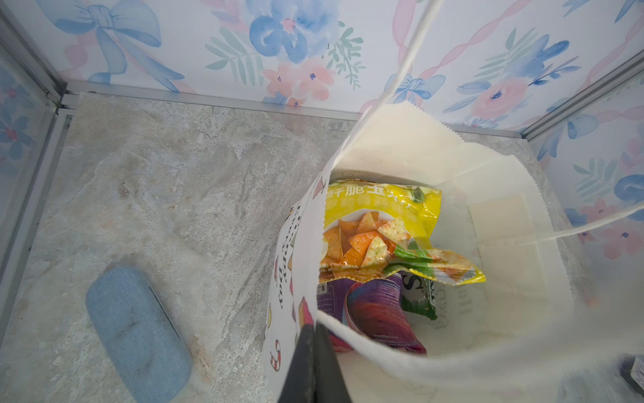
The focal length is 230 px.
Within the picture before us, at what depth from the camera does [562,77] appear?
559 millimetres

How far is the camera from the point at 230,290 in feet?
1.07

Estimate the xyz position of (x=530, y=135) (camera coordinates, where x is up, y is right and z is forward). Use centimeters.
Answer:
(21.3, 69.4, 73.3)

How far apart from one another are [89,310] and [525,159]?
104.1cm

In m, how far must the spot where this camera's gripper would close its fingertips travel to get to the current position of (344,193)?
0.12

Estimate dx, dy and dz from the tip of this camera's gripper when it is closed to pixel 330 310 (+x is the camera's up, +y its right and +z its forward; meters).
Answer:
(-0.029, 0.010, 0.086)

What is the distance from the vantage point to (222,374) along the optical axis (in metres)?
0.29

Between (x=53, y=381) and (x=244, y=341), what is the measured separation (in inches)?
8.04

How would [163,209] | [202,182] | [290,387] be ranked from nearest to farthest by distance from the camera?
1. [290,387]
2. [163,209]
3. [202,182]

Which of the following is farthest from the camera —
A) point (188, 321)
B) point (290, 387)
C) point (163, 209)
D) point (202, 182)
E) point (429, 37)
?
point (429, 37)

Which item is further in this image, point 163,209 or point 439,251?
point 163,209

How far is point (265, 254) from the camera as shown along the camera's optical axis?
0.36 meters

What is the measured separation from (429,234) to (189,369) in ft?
1.00

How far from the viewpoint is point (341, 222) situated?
0.19 meters

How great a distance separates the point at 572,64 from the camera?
0.53 m

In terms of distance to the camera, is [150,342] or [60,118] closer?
[150,342]

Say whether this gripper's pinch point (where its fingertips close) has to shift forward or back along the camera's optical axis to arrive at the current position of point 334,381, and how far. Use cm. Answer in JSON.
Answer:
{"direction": "back", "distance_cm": 3.3}

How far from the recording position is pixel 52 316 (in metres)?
0.27

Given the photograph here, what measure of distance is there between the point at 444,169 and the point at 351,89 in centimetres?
35.8

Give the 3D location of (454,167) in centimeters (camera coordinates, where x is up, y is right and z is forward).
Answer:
(3.3, 12.8, 21.0)

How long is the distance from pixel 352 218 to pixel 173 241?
28.0 cm

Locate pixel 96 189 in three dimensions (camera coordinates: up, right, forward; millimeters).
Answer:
(22, -324, 329)

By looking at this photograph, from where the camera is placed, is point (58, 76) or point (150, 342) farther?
point (58, 76)

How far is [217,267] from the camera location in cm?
33.3

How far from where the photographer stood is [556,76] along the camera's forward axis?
1.827ft

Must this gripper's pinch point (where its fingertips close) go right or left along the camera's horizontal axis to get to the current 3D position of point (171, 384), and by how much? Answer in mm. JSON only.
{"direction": "left", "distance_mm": 163}

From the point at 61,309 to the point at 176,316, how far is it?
0.423ft
